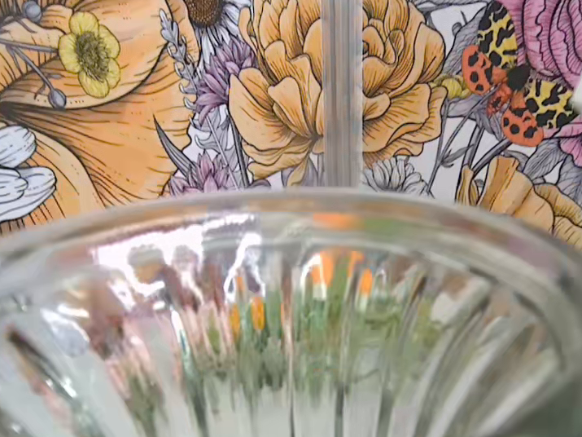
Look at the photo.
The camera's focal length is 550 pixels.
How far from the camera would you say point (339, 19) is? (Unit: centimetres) Roughly 76.4 cm
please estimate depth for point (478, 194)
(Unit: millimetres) Roughly 693 mm
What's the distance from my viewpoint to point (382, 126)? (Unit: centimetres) Roughly 77.4 cm
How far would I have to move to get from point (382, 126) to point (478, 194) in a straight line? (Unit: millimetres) Roughly 163 mm
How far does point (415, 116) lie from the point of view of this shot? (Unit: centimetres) Roughly 73.6 cm
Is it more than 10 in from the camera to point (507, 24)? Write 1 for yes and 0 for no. 1
